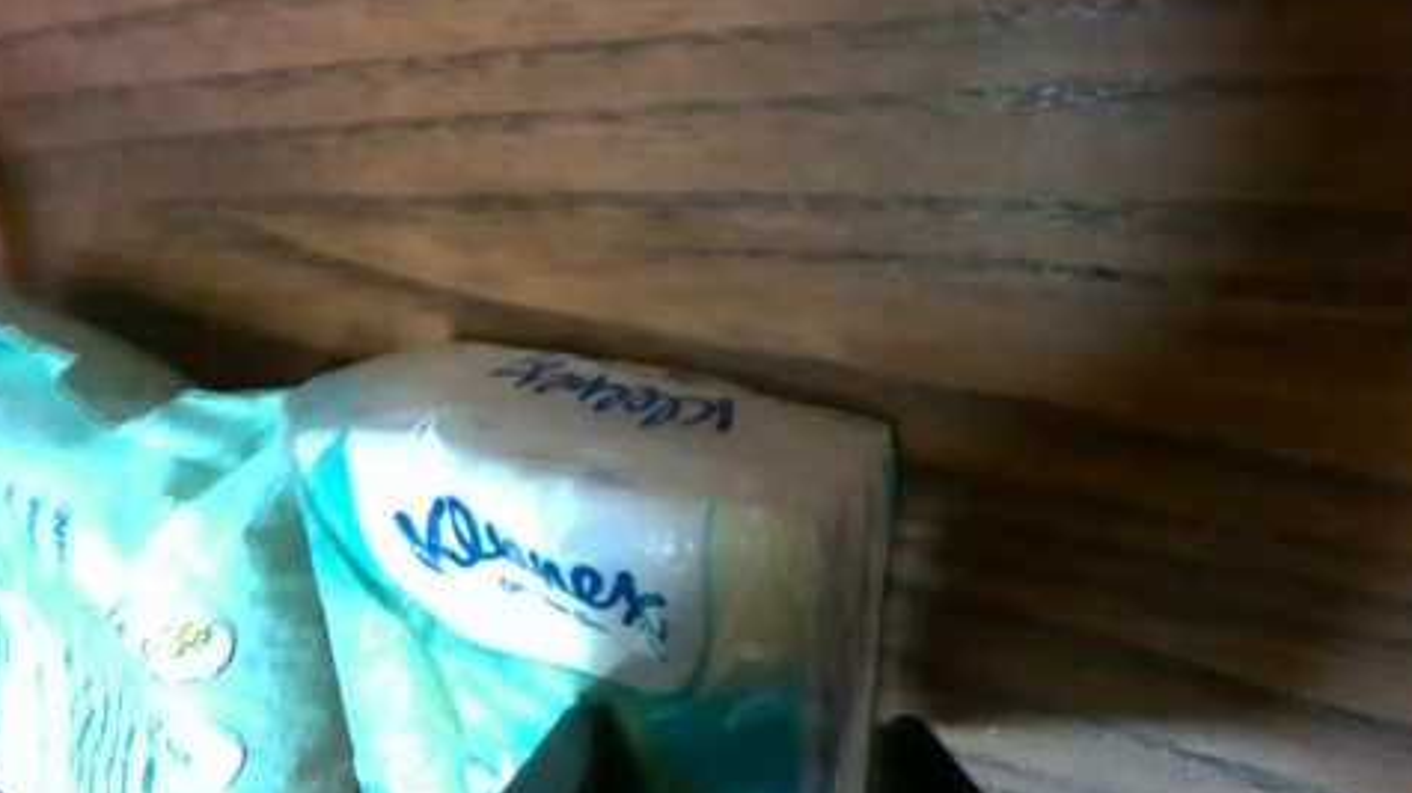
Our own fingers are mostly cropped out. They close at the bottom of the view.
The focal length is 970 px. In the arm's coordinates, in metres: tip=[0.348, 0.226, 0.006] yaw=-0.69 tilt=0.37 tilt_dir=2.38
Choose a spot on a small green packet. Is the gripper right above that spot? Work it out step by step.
Small green packet: at (69, 485)
Spot straight below the gripper: (777, 761)
Offset right in the picture ≈ -0.070 m
Offset up in the picture ≈ 0.024 m
Picture right, in the arm's axes = (cos(yaw), sin(yaw)) = (cos(-0.69), sin(-0.69)) = (0.771, -0.637)
Picture up, in the arm's axes = (-sin(yaw), cos(yaw)) = (0.637, 0.771)
Move = offset right × picture right + offset up × picture up = -0.070 × (0.771, -0.637) + 0.024 × (0.637, 0.771) = (-0.039, 0.063) m
Goal = tip + move = (0.348, 0.226) + (-0.039, 0.063) = (0.309, 0.289) m
Length of the move = √((-0.039)² + 0.063²) = 0.074 m
Lined up (within 0.02 m)? 0.074 ≥ 0.02, so no
